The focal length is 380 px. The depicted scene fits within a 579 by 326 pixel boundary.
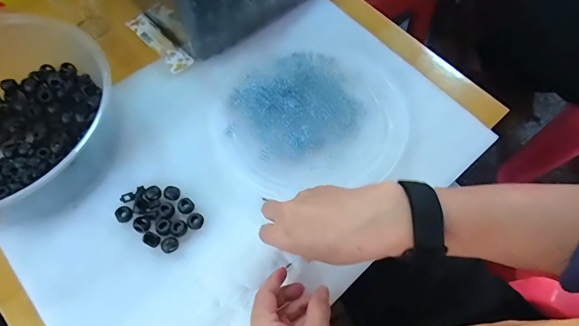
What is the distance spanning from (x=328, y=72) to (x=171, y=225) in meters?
0.286

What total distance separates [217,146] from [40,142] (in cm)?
20.6

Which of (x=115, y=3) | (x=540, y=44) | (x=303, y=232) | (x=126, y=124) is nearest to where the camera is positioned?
(x=303, y=232)

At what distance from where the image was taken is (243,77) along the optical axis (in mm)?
511

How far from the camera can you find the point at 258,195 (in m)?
0.440

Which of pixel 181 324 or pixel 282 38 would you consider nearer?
pixel 181 324

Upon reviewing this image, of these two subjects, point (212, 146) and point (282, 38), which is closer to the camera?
point (212, 146)

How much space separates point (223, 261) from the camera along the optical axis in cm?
40.7

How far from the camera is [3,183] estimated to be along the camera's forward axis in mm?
420

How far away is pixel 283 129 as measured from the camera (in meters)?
0.476

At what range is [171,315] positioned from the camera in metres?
0.381

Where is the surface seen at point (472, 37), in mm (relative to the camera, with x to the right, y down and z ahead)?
(469, -321, 977)

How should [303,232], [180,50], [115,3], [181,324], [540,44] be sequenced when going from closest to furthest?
[303,232] → [181,324] → [180,50] → [115,3] → [540,44]

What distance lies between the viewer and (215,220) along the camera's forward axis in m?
0.424

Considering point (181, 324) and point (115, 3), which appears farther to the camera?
point (115, 3)

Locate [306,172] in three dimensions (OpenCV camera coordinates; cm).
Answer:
(2.1, 1.2, 45.4)

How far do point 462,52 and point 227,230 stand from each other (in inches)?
34.71

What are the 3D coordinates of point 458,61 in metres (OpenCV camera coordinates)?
(0.465, -0.278, 1.047)

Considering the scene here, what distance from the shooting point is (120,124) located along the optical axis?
0.452 m

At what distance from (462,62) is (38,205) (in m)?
1.029

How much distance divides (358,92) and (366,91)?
0.038 ft

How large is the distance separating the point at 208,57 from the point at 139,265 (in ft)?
0.940

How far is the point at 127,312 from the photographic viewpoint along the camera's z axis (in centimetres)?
37.6
